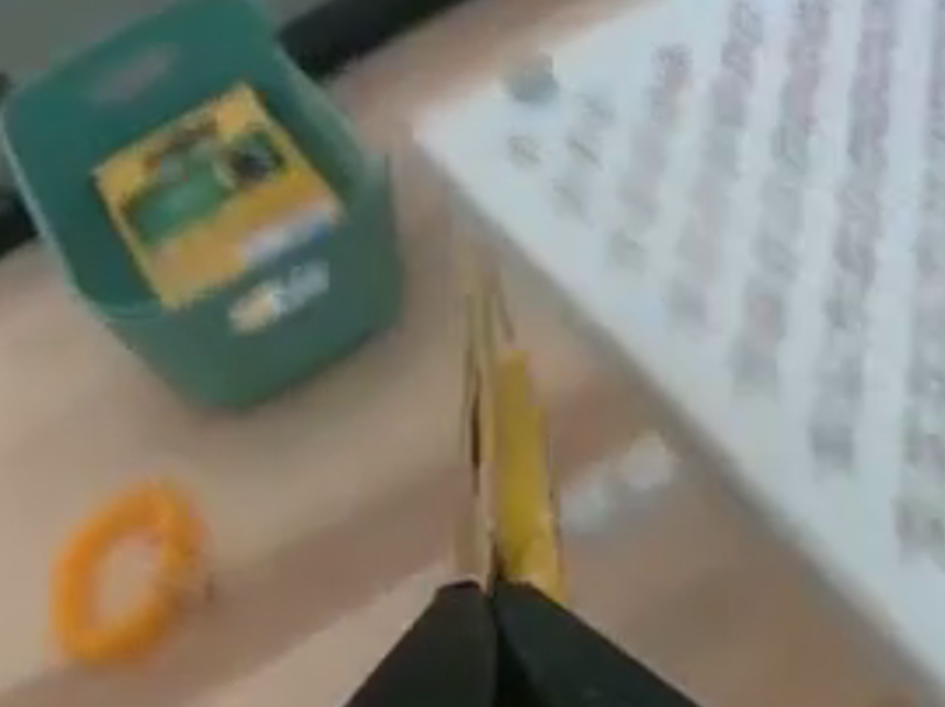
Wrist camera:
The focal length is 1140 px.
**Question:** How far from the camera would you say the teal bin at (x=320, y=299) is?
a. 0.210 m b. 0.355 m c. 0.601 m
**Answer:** b

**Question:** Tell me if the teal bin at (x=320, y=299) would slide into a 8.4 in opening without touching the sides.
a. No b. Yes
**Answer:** b

